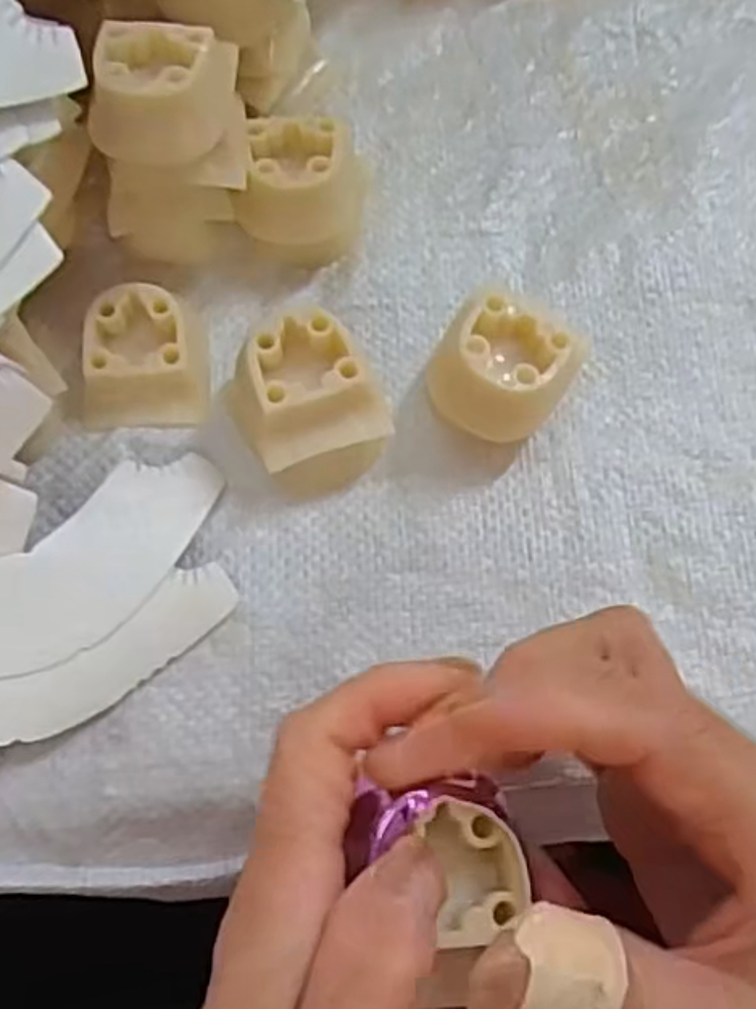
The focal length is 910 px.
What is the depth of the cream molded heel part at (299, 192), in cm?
28.7
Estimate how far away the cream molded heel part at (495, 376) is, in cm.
26.9
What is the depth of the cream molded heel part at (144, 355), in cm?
27.7
